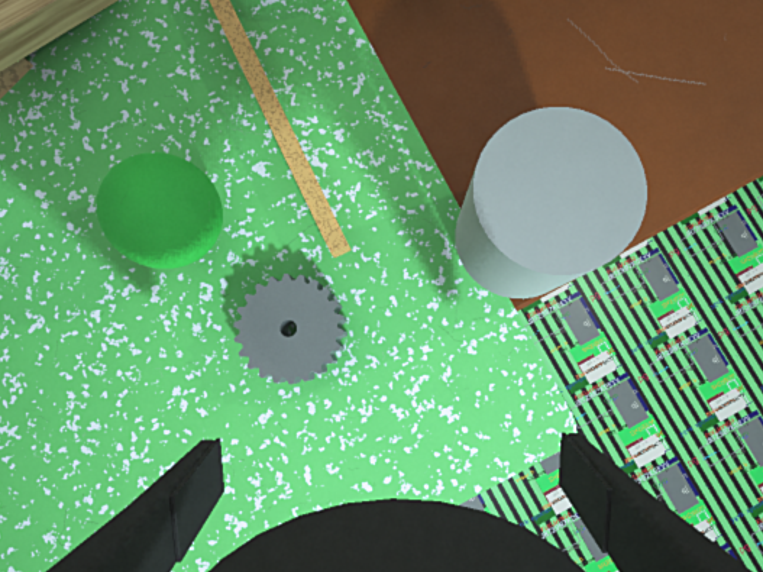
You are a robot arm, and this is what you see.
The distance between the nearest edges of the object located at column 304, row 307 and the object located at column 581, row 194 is 5.6 centimeters.
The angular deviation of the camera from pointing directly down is 9 deg.
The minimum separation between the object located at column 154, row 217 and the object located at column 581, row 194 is 9.7 centimeters.
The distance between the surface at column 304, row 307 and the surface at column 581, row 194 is 11.3 centimeters.
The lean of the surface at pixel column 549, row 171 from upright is 90 deg.
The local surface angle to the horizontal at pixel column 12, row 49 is 90 deg.
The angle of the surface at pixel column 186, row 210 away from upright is 41 deg.
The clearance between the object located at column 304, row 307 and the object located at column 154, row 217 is 2.3 centimeters.
